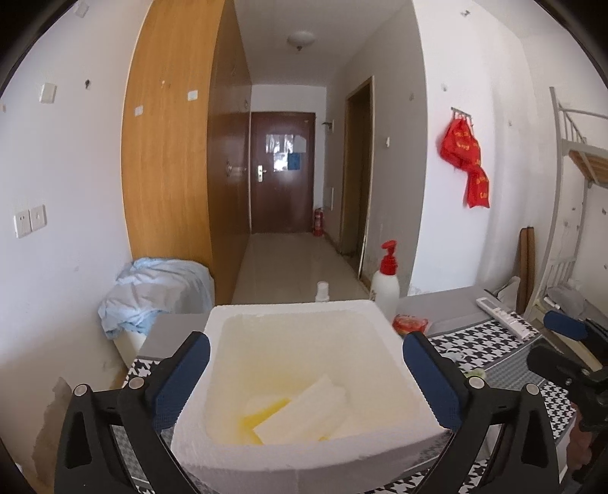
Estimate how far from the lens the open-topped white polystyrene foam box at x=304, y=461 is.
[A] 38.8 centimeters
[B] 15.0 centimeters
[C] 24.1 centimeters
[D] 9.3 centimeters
D
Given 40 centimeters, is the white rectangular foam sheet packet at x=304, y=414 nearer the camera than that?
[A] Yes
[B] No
A
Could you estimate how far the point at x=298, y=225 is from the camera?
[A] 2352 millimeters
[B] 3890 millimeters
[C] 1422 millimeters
B
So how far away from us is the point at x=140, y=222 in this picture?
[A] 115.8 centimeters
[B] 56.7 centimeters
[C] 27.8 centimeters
A
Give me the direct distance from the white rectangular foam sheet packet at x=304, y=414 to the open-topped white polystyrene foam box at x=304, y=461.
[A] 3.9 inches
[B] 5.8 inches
B
